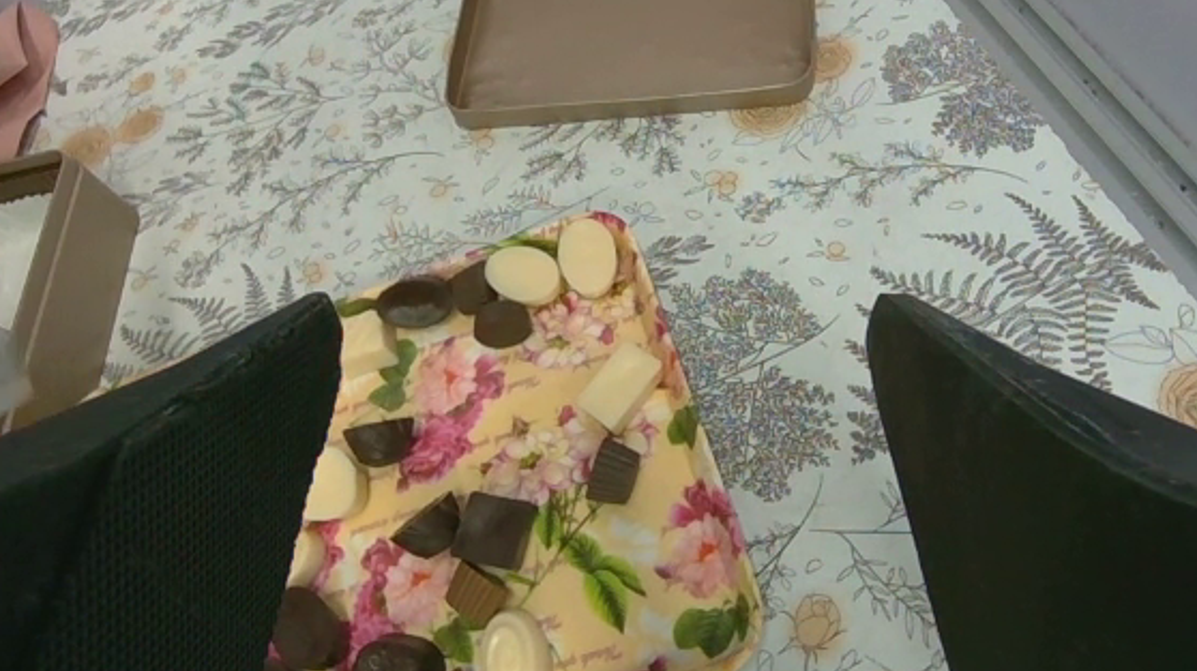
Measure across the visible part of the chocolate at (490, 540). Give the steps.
True size ≈ 2.6 cm
Endpoints: (484, 564), (503, 498)
Size in the image = sqrt((503 - 484)^2 + (564 - 498)^2) = 69 px
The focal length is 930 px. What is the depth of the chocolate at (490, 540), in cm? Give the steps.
Depth = focal length * true size / size in the image = 930 * 2.6 / 69 = 35.0 cm
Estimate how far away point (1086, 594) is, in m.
0.083
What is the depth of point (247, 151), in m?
0.549
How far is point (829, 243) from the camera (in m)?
0.430
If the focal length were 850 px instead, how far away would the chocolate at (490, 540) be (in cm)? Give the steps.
Depth = focal length * true size / size in the image = 850 * 2.6 / 69 = 32.0 cm
